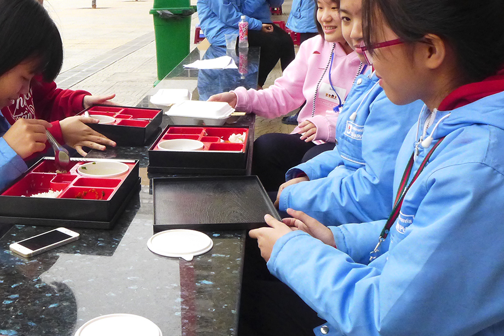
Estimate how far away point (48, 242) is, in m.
1.216
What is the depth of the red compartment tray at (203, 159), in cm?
164.7
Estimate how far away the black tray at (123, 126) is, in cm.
198.6
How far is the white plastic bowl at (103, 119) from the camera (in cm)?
212.3
